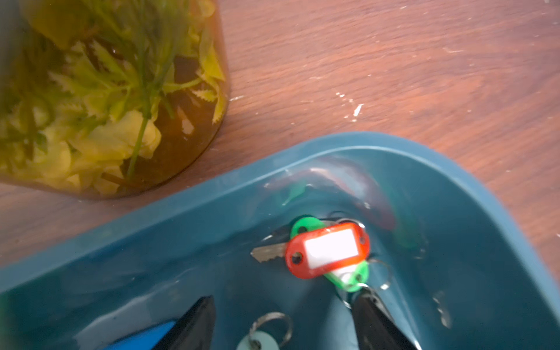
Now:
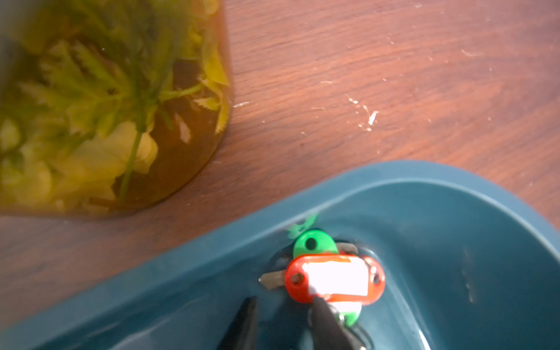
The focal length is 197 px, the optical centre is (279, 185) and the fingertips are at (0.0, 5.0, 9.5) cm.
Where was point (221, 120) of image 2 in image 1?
[218, 111]
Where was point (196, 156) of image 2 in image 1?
[195, 143]
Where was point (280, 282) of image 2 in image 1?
[270, 255]
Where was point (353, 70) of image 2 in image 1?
[340, 67]
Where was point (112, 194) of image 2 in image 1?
[120, 174]
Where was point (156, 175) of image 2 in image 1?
[159, 160]
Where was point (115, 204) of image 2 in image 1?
[123, 182]
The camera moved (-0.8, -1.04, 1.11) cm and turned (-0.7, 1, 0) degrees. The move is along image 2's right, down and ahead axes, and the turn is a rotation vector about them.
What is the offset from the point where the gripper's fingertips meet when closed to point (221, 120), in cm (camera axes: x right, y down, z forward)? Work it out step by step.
In image 1: (218, 111)
Lens distortion: small
Corrected for the turn = (218, 111) rotated by (0.7, -1, 0) degrees = (214, 108)
Shift in y = 108 - 120 = -12 px
Pixels from centre = 108 - 185 = -77 px
Depth = (focal length · move down - pixels from centre · move ahead) / shift = (197 · (-1.04) - (-77) · 1.11) / (-12) = (-204.88 - (-85.47)) / (-12) = -119.41 / (-12) = 10.0 cm
Right of the camera ≈ -3.0 cm
Down from the camera ≈ -3.1 cm
From the fingertips = (right, down, depth) - fingertips = (-3.0, -3.1, 10.0) - (0.0, 5.0, 9.5) = (-3.0, -8.1, 0.5) cm
Between the fingers? no
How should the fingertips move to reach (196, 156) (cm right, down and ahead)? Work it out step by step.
In image 1: (195, 143)
Lens distortion: small, but non-square pixels can throw off triangulation
Depth by eye ≈ 10.2 cm
Right of the camera = (x - centre x) · depth / focal length = (196 - 279) · 10.2 / 197 = -4.3 cm
Down from the camera = (y - centre y) · depth / focal length = (156 - 185) · 10.2 / 197 = -1.5 cm
From the fingertips = (right, down, depth) - fingertips = (-4.3, -1.5, 10.2) - (0.0, 5.0, 9.5) = (-4.3, -6.5, 0.7) cm
Between the fingers? no
